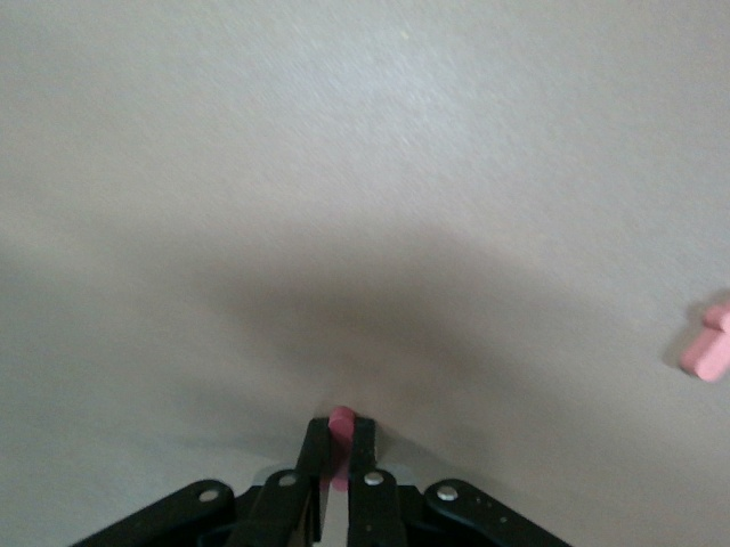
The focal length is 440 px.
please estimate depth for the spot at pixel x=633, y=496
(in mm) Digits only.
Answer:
160
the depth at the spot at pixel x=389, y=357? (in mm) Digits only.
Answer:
151
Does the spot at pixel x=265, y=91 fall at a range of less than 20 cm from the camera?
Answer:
Yes.
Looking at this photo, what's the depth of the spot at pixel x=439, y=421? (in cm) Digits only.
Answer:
15.5
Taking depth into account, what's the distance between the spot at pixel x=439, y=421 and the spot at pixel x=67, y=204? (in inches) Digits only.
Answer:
5.7
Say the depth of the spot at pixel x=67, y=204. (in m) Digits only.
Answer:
0.142
